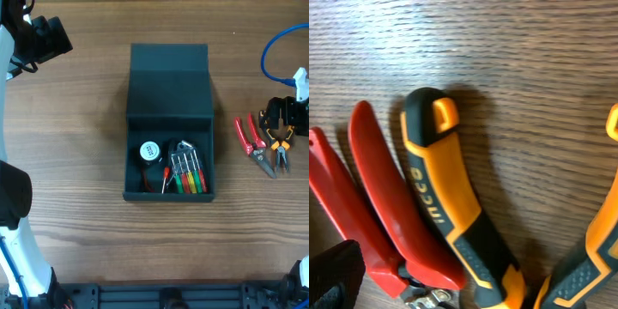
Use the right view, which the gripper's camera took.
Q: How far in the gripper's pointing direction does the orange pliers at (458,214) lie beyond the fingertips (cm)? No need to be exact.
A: About 1 cm, forward only.
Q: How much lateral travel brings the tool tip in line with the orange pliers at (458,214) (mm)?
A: That's 14 mm left.
